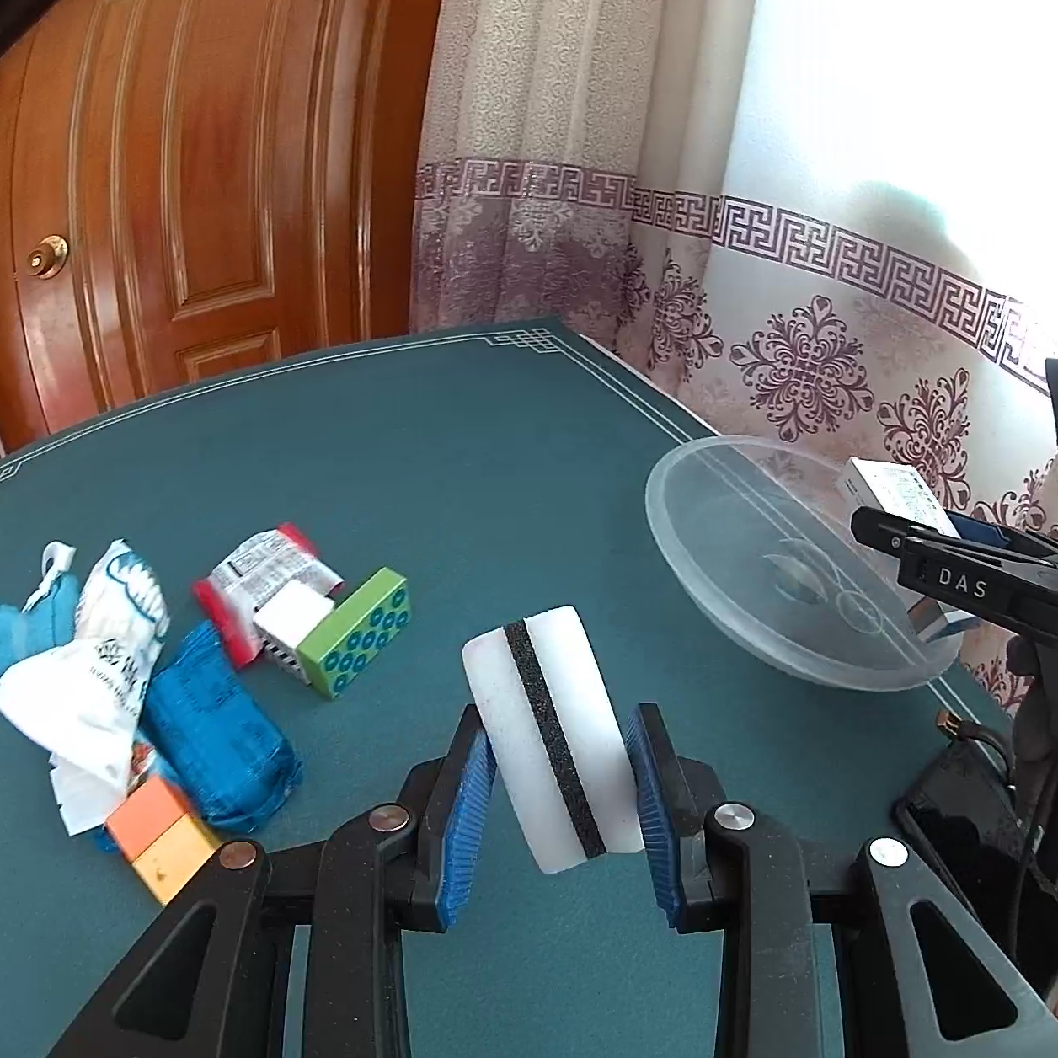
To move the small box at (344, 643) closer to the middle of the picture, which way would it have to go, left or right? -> right
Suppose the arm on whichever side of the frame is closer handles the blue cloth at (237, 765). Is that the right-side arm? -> no
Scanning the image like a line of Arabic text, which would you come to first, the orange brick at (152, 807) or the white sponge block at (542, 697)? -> the white sponge block
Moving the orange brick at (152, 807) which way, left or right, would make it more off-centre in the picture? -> left
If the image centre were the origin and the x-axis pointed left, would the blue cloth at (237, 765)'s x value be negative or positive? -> positive
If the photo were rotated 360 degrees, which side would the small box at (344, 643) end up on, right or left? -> left
